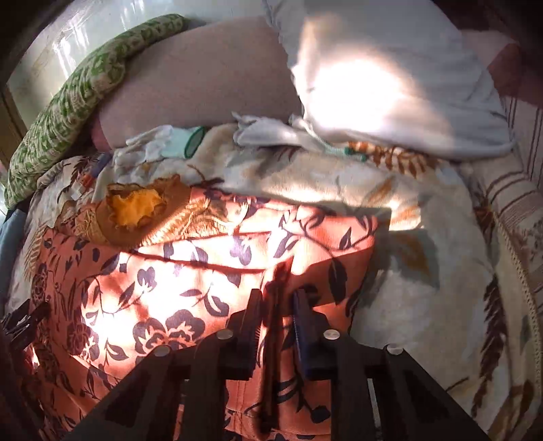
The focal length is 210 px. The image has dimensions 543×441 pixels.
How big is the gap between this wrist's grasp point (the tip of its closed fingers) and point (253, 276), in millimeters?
36

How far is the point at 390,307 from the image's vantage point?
148 mm

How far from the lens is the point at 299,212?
0.593 ft

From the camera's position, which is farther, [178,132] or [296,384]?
[178,132]

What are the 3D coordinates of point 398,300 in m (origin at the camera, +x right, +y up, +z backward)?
(0.105, -0.052, -0.149)

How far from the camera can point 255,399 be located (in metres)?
0.09

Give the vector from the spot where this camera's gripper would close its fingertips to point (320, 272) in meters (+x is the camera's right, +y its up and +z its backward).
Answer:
(0.030, 0.013, -0.014)

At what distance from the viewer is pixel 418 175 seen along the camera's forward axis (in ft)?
0.67

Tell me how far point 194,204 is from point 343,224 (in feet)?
0.49

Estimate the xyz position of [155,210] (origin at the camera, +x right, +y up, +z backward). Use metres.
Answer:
(-0.135, 0.032, -0.207)

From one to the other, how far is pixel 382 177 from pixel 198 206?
205 millimetres

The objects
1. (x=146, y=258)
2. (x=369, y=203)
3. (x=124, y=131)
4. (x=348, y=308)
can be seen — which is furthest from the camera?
(x=124, y=131)

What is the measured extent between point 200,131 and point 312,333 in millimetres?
300

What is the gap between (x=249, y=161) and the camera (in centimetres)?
23.7

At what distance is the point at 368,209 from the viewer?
0.20 m

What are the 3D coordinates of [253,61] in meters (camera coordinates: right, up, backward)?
(-0.032, 0.261, -0.225)

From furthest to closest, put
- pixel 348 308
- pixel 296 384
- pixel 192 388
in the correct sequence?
pixel 348 308
pixel 296 384
pixel 192 388

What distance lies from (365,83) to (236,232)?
0.19 meters

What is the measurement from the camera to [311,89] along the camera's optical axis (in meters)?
0.17

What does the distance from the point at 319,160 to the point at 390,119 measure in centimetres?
10.3

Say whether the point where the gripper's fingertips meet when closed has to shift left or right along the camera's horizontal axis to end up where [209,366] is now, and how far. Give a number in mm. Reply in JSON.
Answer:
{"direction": "left", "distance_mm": 24}

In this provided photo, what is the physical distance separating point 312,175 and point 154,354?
0.22m

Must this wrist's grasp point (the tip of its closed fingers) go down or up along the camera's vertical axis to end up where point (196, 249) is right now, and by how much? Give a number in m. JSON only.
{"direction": "up", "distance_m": 0.027}

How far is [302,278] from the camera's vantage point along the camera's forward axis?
141 millimetres

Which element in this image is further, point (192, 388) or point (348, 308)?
point (348, 308)

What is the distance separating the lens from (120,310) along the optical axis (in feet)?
0.46

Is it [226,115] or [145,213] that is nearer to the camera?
[145,213]
